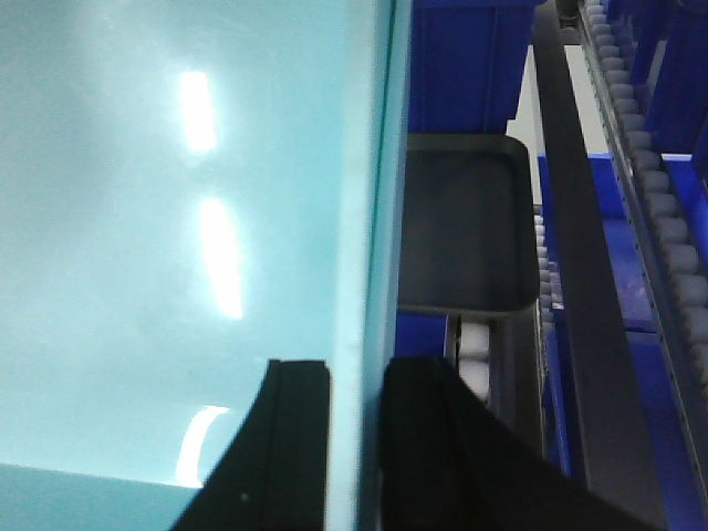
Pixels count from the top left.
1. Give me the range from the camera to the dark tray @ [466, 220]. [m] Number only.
0.531
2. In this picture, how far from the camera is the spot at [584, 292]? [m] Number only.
0.422
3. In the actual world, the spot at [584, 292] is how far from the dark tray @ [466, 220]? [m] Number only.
0.142
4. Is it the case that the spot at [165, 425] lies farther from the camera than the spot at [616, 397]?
no
